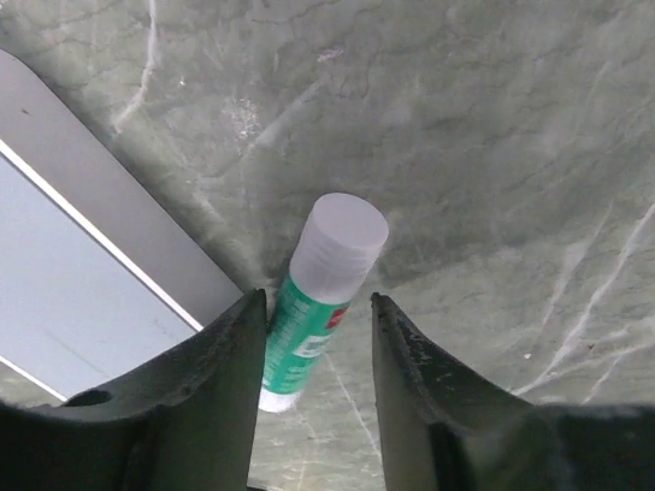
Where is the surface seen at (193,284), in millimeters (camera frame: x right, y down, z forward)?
(-37, 11, 144)

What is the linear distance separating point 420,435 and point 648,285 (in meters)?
0.119

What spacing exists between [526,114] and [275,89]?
0.057 metres

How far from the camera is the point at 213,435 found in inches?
3.45

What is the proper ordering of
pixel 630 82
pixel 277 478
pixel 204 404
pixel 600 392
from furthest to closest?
pixel 277 478
pixel 600 392
pixel 630 82
pixel 204 404

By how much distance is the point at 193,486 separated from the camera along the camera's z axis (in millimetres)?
76

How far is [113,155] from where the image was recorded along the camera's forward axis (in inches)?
5.23

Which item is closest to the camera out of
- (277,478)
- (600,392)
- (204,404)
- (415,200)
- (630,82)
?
(204,404)

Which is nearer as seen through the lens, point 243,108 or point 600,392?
point 243,108

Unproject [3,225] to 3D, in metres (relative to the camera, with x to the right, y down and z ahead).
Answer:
(-0.076, -0.005, 0.122)

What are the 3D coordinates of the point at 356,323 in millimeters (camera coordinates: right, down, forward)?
(10, 25, 170)

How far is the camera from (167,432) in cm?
6.5

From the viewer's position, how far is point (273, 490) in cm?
26.3

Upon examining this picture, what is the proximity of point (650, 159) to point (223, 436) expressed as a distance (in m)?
0.113

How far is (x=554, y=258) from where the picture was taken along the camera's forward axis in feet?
0.469

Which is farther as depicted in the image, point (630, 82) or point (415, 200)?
point (415, 200)

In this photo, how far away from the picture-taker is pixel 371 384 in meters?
0.192

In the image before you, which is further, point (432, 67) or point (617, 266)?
point (617, 266)

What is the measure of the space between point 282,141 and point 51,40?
0.055 meters

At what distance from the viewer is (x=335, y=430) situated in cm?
21.7

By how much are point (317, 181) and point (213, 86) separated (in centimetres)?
3.4

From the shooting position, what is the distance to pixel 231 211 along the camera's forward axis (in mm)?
142

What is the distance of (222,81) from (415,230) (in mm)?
63
